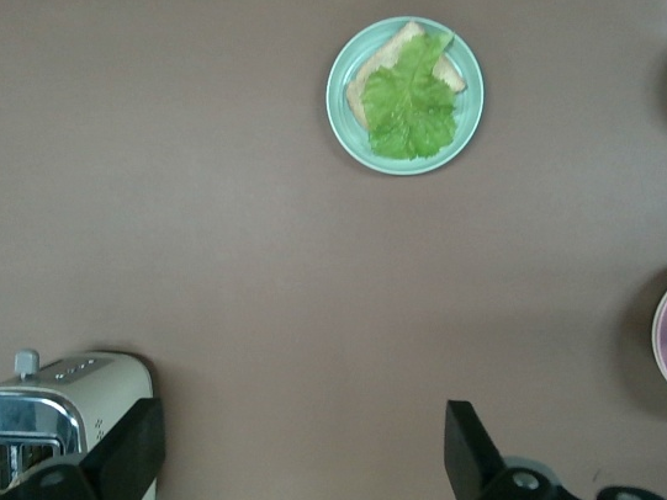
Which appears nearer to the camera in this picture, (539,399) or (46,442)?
(46,442)

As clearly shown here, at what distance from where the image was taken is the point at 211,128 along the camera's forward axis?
660mm

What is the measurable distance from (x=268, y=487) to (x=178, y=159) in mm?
477

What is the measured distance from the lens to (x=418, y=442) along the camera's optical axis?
0.648 meters

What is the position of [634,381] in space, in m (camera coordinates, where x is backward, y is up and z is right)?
(-0.623, -0.173, 0.396)

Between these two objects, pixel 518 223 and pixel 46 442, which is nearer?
pixel 46 442

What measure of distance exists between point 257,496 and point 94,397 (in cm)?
27.3

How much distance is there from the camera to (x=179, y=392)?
67.6 cm

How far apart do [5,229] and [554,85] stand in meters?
0.792

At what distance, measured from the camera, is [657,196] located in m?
0.613

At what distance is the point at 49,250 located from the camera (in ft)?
2.250

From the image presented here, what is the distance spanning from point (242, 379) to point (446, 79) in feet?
1.593

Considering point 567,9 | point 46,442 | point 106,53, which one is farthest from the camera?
point 106,53

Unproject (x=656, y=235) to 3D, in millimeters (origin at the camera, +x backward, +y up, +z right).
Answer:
(-615, 18, 420)

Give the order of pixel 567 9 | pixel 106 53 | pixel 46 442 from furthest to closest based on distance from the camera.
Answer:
pixel 106 53
pixel 567 9
pixel 46 442

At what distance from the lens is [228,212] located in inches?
26.05

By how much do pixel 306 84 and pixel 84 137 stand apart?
12.82 inches

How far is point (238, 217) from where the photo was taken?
66.1 centimetres

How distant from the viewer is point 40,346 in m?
0.692

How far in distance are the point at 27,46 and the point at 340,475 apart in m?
0.754

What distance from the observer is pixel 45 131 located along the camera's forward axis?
681 millimetres

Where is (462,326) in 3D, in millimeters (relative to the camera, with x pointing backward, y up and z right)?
(-639, -103, 173)
